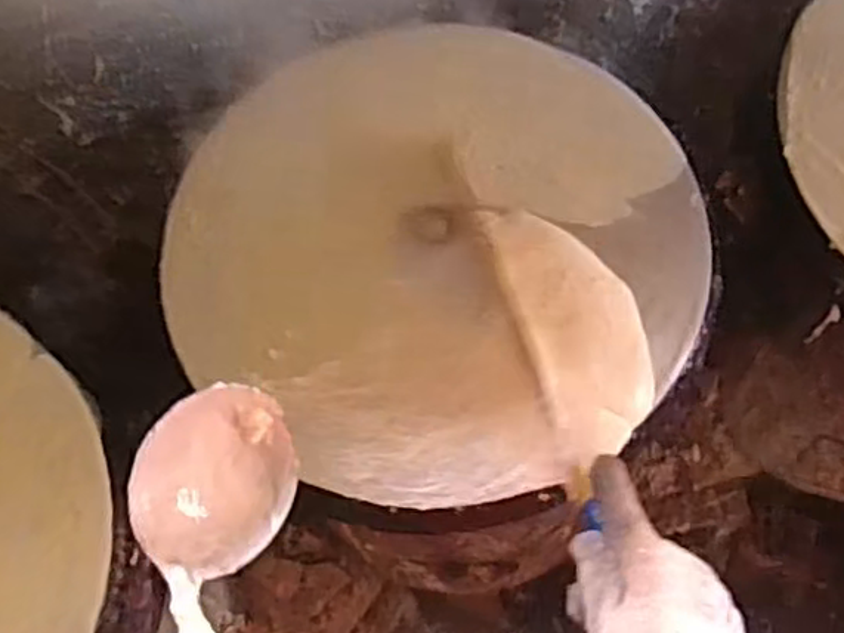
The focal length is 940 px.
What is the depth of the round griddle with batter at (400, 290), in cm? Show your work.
Edges: (160, 266), (711, 266)
True size ≈ 38.5 cm
Size in pixels = 711 - 160 = 551 px
Depth = focal length * true size / size in pixels = 940 * 38.5 / 551 = 65.7 cm
